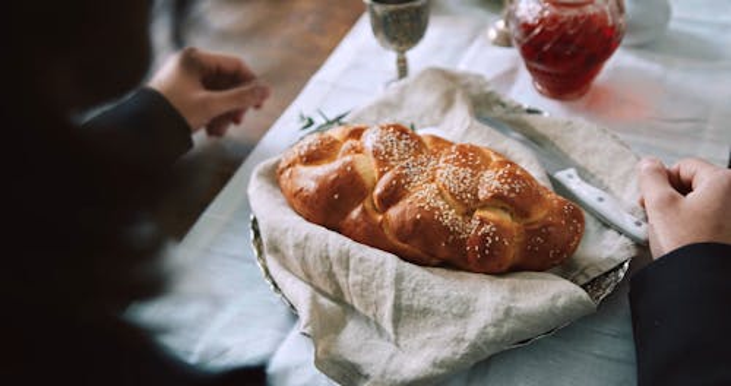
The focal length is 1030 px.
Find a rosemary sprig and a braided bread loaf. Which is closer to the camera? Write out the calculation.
Rosemary sprig: pixel (320, 126), depth ≈ 109.9 cm
Braided bread loaf: pixel (429, 201), depth ≈ 89.9 cm
Depths: 89.9 < 109.9
Answer: braided bread loaf
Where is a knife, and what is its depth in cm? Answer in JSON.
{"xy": [576, 184], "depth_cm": 98.0}
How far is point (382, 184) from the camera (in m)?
0.916
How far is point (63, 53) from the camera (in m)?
0.648
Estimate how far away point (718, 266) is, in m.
0.849
